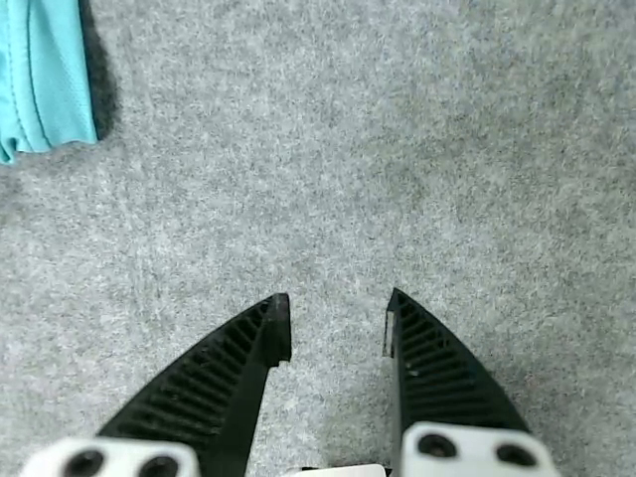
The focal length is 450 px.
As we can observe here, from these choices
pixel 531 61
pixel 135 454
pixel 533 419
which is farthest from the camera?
pixel 533 419

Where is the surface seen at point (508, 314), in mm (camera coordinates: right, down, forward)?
(89, 36, 201)

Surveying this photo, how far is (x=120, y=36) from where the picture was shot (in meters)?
0.19

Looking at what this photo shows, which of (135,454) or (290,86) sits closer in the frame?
(135,454)

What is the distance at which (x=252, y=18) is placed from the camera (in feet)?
0.60

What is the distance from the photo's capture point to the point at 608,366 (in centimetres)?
20.2

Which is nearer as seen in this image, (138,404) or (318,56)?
(138,404)

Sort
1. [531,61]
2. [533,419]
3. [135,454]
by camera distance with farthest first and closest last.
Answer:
[533,419] → [531,61] → [135,454]

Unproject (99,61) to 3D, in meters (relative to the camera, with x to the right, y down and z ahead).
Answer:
(-0.087, -0.072, 0.190)

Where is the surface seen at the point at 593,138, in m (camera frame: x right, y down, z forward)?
(0.117, -0.039, 0.185)

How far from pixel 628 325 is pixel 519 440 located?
0.16m

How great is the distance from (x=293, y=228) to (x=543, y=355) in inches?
4.94

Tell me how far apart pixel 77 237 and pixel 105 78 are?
0.07m

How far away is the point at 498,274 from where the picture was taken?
198 millimetres

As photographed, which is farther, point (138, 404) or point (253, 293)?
point (253, 293)

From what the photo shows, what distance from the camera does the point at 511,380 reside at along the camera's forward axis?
8.12 inches

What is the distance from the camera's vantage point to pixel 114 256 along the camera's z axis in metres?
0.21

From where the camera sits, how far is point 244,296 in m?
0.21

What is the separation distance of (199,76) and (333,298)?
0.11 meters

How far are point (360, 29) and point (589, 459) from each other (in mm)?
221

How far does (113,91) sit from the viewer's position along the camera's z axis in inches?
7.57

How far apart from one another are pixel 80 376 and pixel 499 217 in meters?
0.21

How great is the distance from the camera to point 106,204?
0.20 meters
